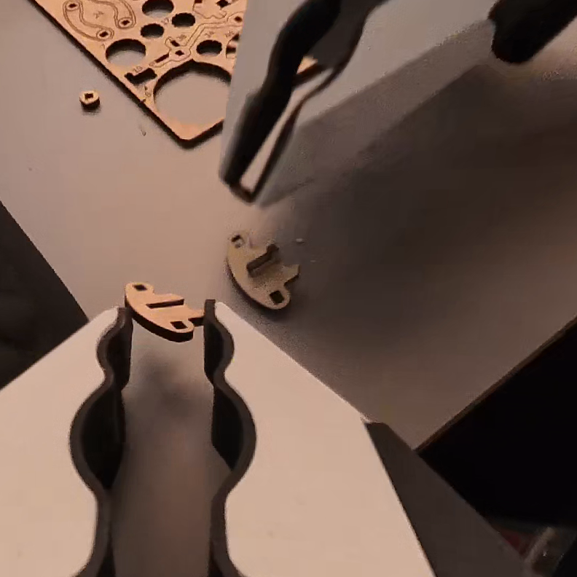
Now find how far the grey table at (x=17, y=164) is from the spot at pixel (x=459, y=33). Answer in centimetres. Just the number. 14.6
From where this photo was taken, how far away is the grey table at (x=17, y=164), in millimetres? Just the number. 205
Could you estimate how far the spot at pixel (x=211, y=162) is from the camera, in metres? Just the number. 0.214
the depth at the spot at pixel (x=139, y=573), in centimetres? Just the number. 13.7
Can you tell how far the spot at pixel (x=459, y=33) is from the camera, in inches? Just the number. 5.8
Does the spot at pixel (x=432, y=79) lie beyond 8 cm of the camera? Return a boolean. True
